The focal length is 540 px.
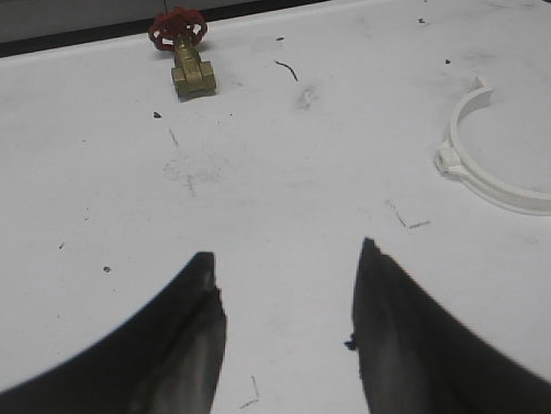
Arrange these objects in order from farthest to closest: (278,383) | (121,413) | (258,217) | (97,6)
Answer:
1. (97,6)
2. (258,217)
3. (278,383)
4. (121,413)

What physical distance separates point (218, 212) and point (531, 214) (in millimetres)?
229

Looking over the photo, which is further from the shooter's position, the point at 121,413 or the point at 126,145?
the point at 126,145

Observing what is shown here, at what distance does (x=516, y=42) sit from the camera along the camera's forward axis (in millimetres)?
511

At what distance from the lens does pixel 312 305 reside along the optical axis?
354 millimetres

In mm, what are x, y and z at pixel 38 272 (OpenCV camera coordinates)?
(-155, 43, 367)

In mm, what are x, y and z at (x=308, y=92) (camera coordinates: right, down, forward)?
(29, -101, 467)

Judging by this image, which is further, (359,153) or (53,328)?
(359,153)

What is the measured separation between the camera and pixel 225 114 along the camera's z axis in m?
0.451

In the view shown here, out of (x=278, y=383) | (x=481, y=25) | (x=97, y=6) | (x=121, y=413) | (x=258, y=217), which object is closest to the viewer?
(x=121, y=413)

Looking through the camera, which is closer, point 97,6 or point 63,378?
point 63,378

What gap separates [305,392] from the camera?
32.4 cm

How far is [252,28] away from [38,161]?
0.765 ft

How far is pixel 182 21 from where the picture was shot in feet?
1.506

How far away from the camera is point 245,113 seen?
0.452 meters

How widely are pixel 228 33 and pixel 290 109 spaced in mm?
116

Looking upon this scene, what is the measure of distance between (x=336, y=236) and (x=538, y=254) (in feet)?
0.462

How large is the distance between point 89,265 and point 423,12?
1.312ft

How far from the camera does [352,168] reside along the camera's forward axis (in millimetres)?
419

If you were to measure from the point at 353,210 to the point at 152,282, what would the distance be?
0.150 meters

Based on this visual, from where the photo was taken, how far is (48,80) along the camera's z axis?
1.545 feet

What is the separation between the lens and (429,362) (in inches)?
3.11

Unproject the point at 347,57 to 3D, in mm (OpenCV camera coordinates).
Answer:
(67, -140, 495)
